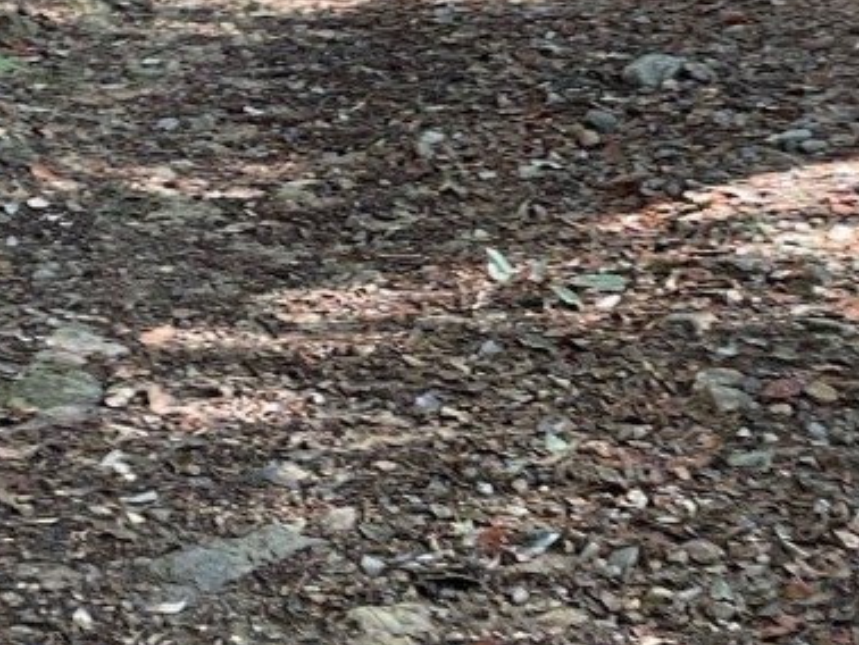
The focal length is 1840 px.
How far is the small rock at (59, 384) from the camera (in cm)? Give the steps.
Edge pixels: (6, 391), (103, 391)
Actual size: about 24.9 cm
Size in the image = 103 - 6 = 97 px
Depth = focal length * actual size / size in the image = 1840 * 24.9 / 97 = 472.3 cm
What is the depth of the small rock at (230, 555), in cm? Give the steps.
Edge pixels: (159, 581), (310, 538)
Actual size: about 35.1 cm
Size in the image = sqrt((310 - 159)^2 + (581 - 538)^2) = 157 px
Depth = focal length * actual size / size in the image = 1840 * 35.1 / 157 = 411.4 cm
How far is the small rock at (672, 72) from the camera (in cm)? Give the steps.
Edge pixels: (620, 76), (707, 65)
Actual size: about 32.2 cm
Size in the image = sqrt((707 - 620)^2 + (76 - 65)^2) = 88 px
Depth = focal length * actual size / size in the image = 1840 * 32.2 / 88 = 673.3 cm
